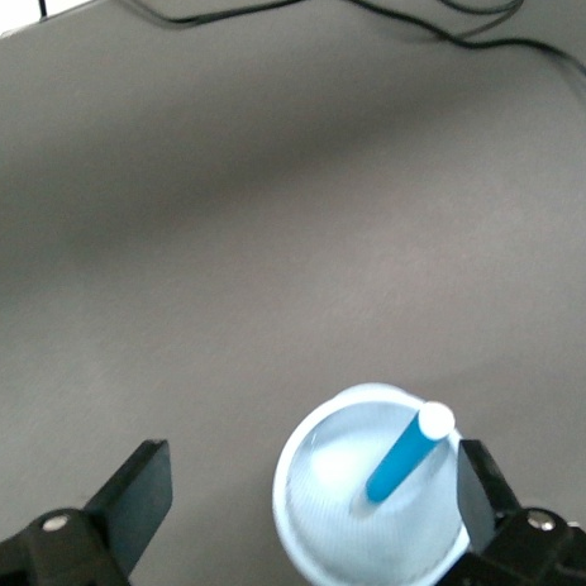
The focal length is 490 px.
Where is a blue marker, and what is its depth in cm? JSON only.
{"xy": [403, 460], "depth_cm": 22.1}
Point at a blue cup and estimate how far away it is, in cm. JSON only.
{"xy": [333, 517], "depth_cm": 27.8}
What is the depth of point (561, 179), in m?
0.34
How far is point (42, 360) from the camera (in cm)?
33.0
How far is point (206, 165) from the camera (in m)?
0.35
